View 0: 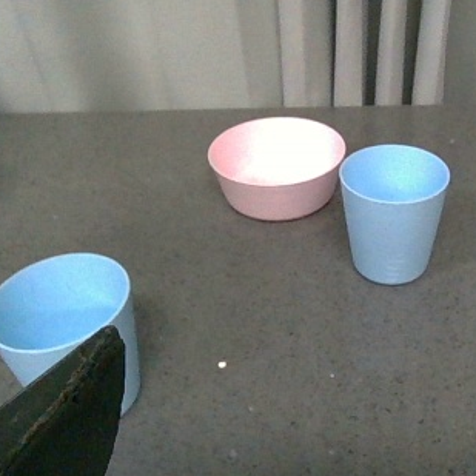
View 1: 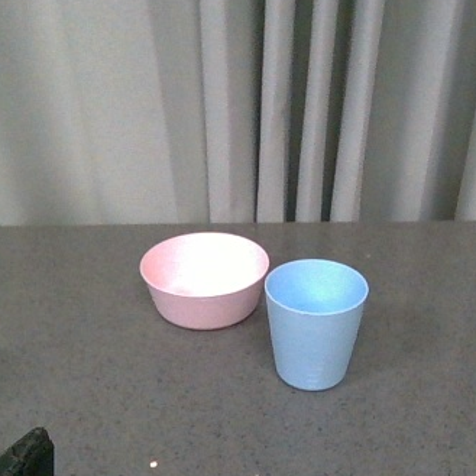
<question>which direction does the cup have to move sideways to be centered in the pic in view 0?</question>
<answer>Left.</answer>
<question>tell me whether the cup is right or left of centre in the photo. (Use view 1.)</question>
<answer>Right.</answer>
